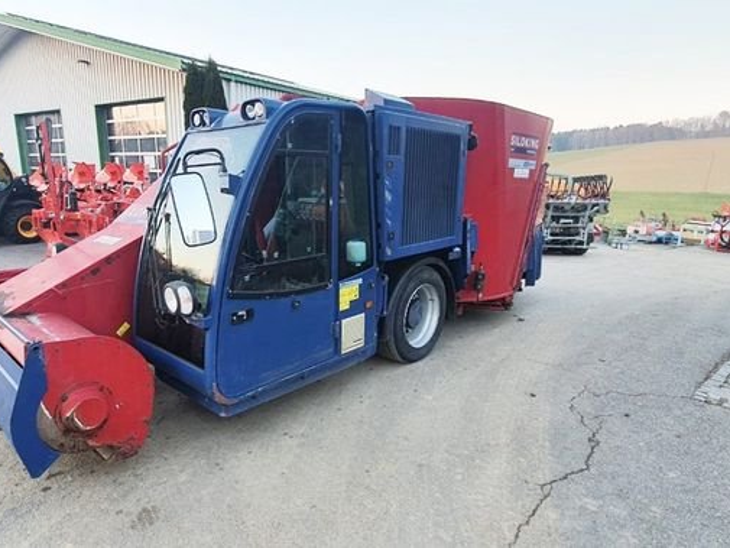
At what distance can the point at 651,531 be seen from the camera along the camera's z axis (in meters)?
2.66

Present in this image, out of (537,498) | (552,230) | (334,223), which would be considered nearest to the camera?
(537,498)

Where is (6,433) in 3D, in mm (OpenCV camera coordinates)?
(-1795, 798, 2357)

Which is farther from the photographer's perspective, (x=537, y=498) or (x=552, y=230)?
(x=552, y=230)

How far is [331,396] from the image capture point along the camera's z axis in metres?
4.02

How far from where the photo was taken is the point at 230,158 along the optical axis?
124 inches

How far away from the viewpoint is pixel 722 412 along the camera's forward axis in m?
4.02

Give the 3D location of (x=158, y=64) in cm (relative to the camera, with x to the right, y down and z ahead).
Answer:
(-504, -510, 1188)

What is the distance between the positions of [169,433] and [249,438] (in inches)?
21.8

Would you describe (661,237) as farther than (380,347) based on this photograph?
Yes

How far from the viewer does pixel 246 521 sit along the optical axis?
2535mm

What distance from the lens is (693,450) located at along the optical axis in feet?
11.4

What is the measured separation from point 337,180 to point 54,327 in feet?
6.61

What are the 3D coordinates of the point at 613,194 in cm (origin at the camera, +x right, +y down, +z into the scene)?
(1574, -511, 3490)

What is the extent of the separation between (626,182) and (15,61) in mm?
36143

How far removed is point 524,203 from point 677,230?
14785mm

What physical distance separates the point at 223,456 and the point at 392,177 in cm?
241

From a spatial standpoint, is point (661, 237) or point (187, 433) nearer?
point (187, 433)

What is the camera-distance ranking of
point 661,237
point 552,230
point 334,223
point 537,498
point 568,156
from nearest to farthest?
point 537,498 < point 334,223 < point 552,230 < point 661,237 < point 568,156

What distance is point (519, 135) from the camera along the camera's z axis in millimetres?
5646

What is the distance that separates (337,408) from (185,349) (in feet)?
4.17

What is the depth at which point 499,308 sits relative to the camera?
21.2ft

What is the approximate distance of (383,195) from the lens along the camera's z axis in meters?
4.01
